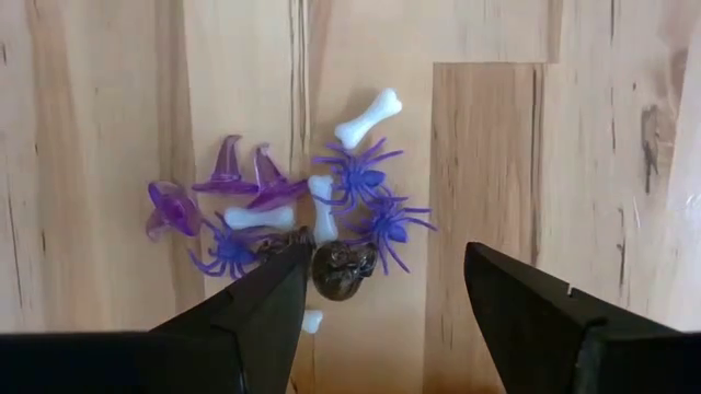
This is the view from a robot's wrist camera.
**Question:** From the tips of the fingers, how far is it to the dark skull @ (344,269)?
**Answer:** 0.024 m

